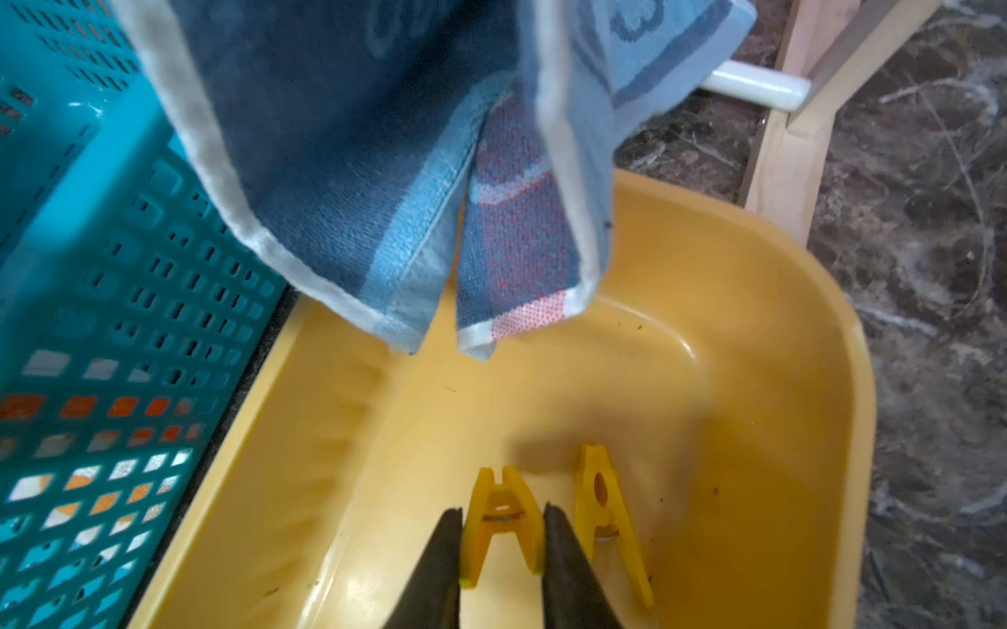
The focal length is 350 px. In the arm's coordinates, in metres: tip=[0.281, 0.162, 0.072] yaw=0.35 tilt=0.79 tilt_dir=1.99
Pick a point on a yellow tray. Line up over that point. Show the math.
Yellow tray: at (763, 381)
Spot straight below the gripper: (501, 524)
Offset right in the image ≈ 0.090 m
Offset up in the image ≈ 0.040 m
Image right, in the arm's axes = (cos(yaw), sin(yaw)) = (cos(0.35), sin(0.35)) = (0.939, 0.343)
Image up, in the arm's axes = (-sin(yaw), cos(yaw)) = (-0.343, 0.939)
Move = offset right × image right + offset up × image up = 0.090 × (0.939, 0.343) + 0.040 × (-0.343, 0.939) = (0.071, 0.068) m
Goal = tip + move = (0.281, 0.162) + (0.071, 0.068) = (0.352, 0.230) m
Distance to move = √(0.071² + 0.068²) = 0.098 m
Lined up before the move (within 0.02 m)? 0.098 ≥ 0.02, so no
